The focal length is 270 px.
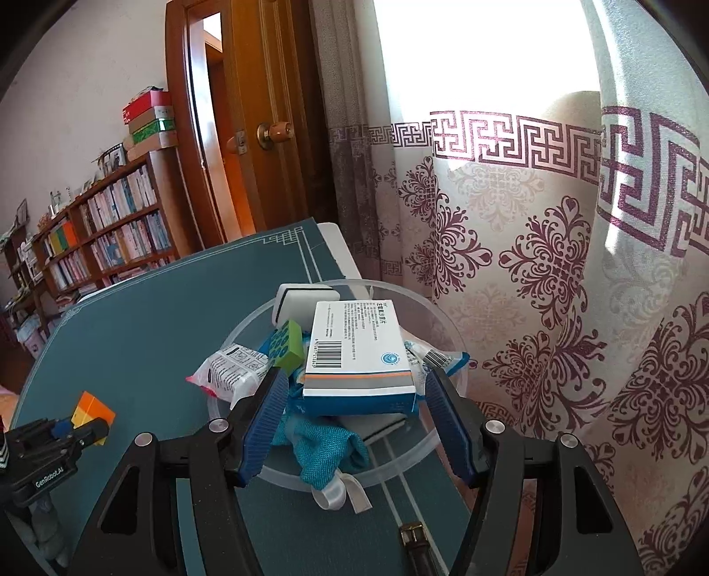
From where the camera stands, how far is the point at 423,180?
0.476 meters

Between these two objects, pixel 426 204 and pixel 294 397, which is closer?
pixel 294 397

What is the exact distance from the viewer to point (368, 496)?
0.508ft

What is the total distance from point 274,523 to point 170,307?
0.373 m

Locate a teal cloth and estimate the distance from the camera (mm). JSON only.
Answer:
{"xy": [328, 442], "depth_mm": 133}

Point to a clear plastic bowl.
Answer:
[248,327]

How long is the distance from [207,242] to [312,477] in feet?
4.957

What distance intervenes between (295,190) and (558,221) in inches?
27.22

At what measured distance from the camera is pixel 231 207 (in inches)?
57.25

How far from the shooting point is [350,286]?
0.996ft

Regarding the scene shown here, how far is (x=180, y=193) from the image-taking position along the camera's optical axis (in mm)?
1115

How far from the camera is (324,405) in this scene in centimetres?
14.2

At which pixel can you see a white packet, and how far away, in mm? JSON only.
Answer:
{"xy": [231, 370], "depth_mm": 189}

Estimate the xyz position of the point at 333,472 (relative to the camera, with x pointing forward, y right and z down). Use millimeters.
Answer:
(128, -12, 94)

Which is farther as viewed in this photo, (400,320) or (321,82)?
(321,82)

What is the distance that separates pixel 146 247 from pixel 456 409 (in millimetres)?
1624

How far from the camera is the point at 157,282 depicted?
0.457 metres

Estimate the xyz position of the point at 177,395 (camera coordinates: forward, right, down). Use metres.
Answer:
(0.237, -0.195, 0.104)

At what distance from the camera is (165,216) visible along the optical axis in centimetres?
101.2

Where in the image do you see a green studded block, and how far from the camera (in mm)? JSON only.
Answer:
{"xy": [285, 346], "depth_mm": 199}

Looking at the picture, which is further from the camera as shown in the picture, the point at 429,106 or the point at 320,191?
the point at 320,191
